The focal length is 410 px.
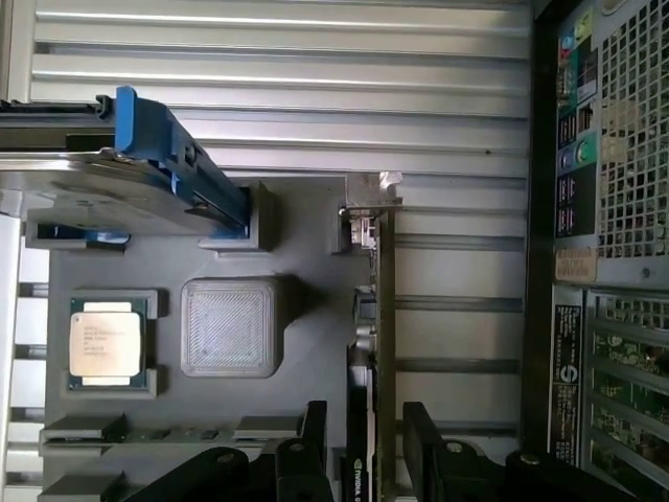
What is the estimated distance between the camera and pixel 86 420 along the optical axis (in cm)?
24.1

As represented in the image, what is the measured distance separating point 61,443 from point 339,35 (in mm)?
298

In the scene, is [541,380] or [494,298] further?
[494,298]

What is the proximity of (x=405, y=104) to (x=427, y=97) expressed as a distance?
15mm

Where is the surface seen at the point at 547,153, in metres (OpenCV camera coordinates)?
(0.130, -0.062, 0.248)

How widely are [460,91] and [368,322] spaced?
0.575ft

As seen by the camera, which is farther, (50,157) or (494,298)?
(494,298)

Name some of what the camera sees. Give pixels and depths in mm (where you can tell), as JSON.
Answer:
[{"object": "processor chip", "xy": [108, 343], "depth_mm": 239}, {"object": "ribbed square grey block", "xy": [231, 327], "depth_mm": 117}, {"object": "grey parts tray", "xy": [304, 267], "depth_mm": 260}, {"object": "gpu", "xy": [386, 315]}]

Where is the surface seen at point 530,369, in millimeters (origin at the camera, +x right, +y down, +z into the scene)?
(118, 68, 245)

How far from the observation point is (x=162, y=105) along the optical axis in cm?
10.9

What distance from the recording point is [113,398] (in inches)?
9.88

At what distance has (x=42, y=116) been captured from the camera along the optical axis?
4.31 inches

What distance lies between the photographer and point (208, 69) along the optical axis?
0.885 feet

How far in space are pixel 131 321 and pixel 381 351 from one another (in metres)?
0.150

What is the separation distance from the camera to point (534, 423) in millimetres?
244

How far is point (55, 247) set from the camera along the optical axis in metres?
0.228

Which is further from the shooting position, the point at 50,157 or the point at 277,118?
the point at 277,118

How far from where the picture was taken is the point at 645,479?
204 mm
